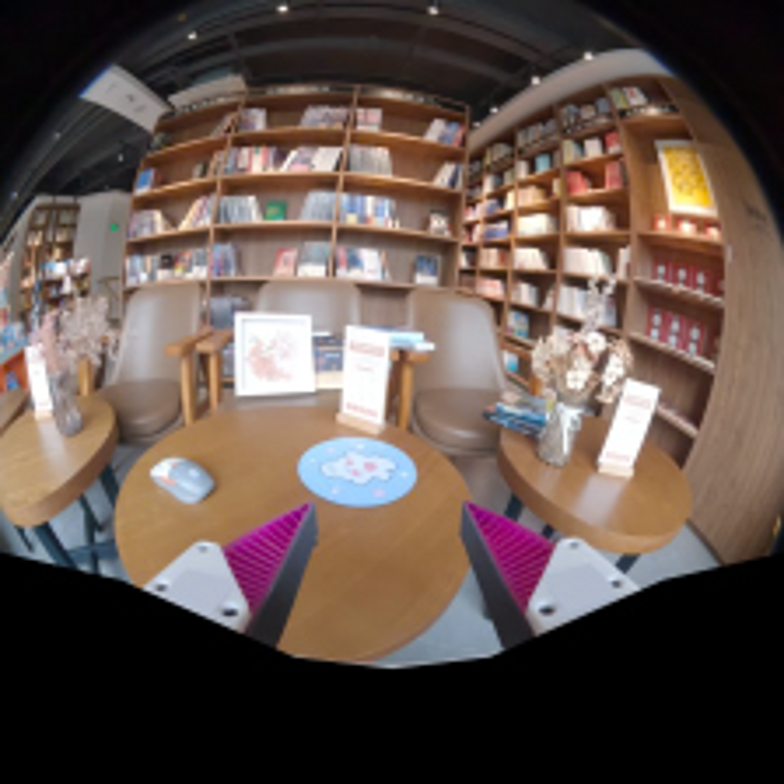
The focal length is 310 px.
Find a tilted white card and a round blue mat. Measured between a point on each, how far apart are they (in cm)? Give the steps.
Tilted white card: pixel (631, 428), depth: about 50.5 cm
Round blue mat: pixel (358, 470), depth: about 51.0 cm
Difference in the image plane: about 57.7 cm
Depth difference = 51.0 - 50.5 = 0.5 cm
Total distance = sqrt(difference in the image plane^2 + depth difference^2) = sqrt(57.7^2 + 0.5^2) = 57.7 cm
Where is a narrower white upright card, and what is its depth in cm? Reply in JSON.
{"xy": [365, 376], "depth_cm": 62.8}
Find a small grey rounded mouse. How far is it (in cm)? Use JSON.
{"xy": [183, 477], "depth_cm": 36.7}
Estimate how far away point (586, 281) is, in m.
2.063
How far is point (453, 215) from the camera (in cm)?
201.1
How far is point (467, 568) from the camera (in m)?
0.328
